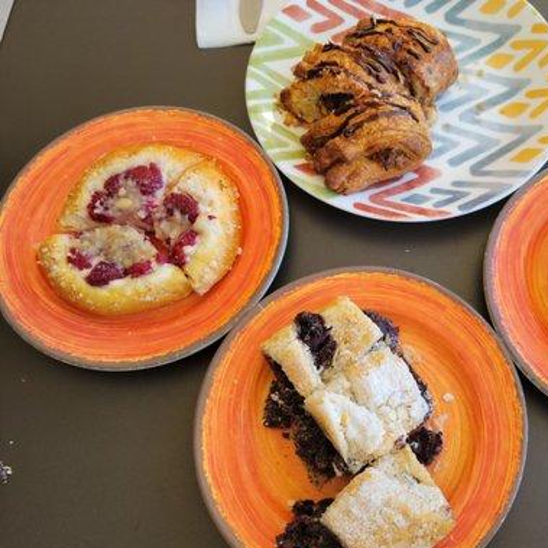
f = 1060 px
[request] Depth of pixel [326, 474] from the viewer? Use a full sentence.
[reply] Pixel [326, 474] has a depth from the camera of 59.1 cm.
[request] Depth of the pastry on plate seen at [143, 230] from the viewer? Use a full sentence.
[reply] The pastry on plate seen at [143, 230] has a depth from the camera of 66.5 cm.
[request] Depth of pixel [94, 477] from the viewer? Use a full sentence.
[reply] Pixel [94, 477] has a depth from the camera of 60.8 cm.
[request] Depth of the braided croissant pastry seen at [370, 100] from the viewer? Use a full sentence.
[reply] The braided croissant pastry seen at [370, 100] has a depth from the camera of 66.7 cm.
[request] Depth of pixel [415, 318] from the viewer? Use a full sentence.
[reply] Pixel [415, 318] has a depth from the camera of 63.1 cm.
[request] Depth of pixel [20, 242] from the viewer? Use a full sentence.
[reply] Pixel [20, 242] has a depth from the camera of 65.9 cm.
